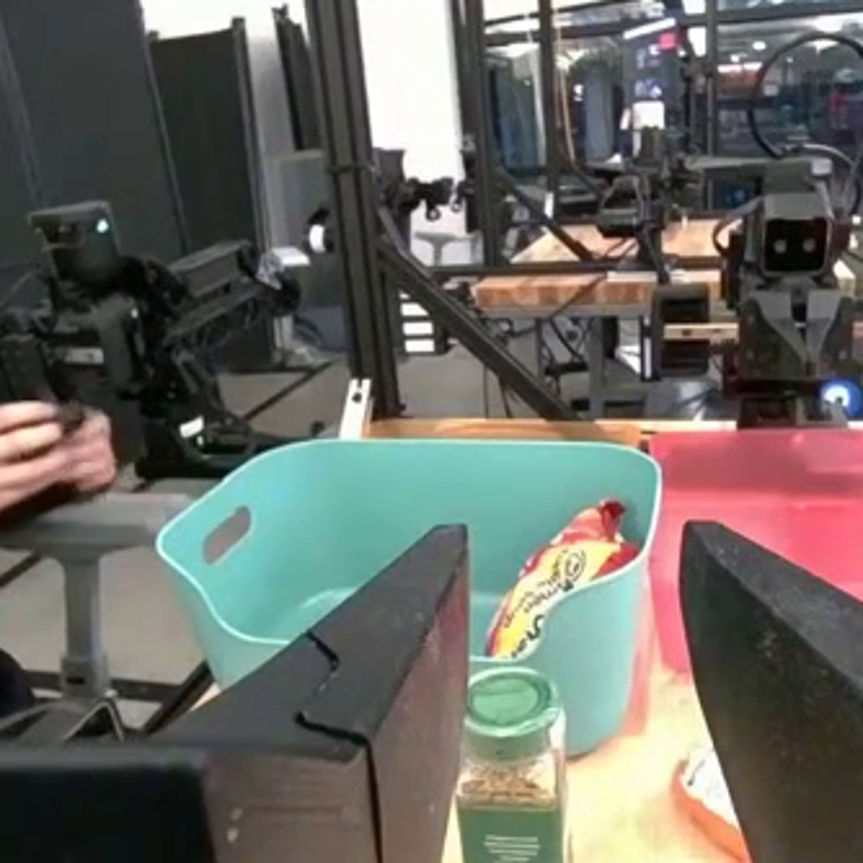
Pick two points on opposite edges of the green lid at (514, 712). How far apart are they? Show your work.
Physical span ≈ 3.7 cm
Endpoints: (514, 667), (514, 758)
Span in pixels = 758 - 667 = 91 px
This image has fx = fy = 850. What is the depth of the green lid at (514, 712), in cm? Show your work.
Depth = focal length * physical span / span in pixels = 850 * 3.7 / 91 = 34.6 cm
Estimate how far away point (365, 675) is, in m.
0.068
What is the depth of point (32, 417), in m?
0.617
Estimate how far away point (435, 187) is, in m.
2.134
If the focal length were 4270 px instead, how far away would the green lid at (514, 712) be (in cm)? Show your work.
Depth = focal length * physical span / span in pixels = 4270 * 3.7 / 91 = 173.6 cm
